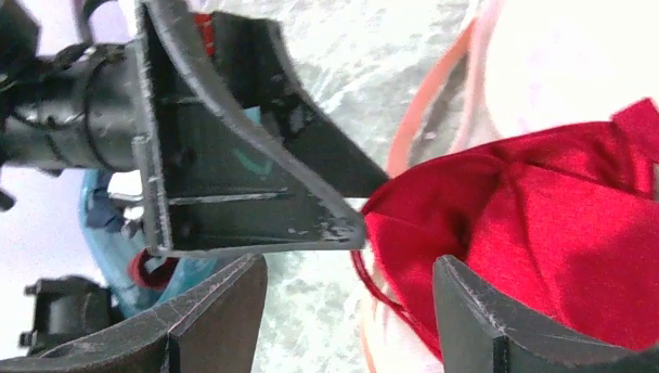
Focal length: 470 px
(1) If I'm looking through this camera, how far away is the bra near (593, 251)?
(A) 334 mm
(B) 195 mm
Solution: (B)
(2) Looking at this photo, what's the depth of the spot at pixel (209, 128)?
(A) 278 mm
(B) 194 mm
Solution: (B)
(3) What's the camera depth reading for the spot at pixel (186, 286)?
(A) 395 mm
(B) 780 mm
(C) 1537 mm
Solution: (A)
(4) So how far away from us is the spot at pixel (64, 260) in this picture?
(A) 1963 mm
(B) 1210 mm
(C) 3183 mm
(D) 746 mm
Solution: (D)
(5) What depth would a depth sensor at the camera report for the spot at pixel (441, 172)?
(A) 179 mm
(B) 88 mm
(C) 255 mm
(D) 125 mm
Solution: (C)
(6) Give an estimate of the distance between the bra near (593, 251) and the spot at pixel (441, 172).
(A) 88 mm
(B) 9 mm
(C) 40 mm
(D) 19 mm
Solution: (A)
